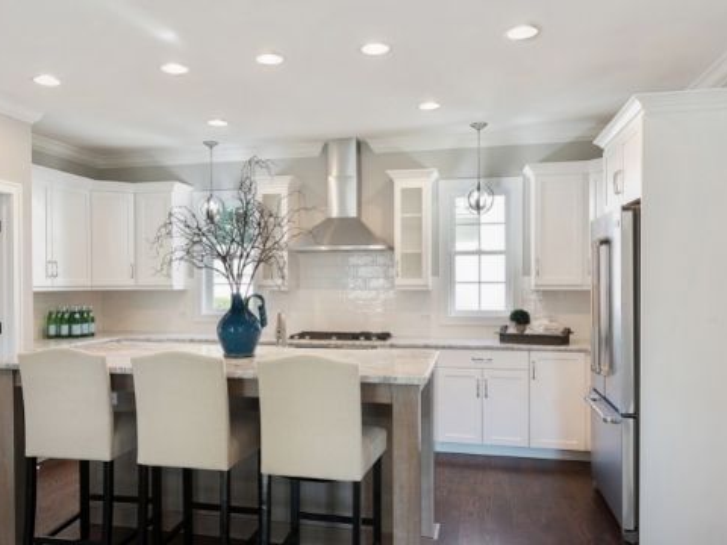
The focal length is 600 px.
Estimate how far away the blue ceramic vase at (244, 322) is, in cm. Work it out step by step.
Opposite edges: (255, 293), (228, 358)
Real size ≈ 37.7 cm
Apparent size = √((255 - 228)² + (358 - 293)²) = 70 px
Distance from the camera = focal length · real size / apparent size = 600 · 37.7 / 70 = 323.1 cm
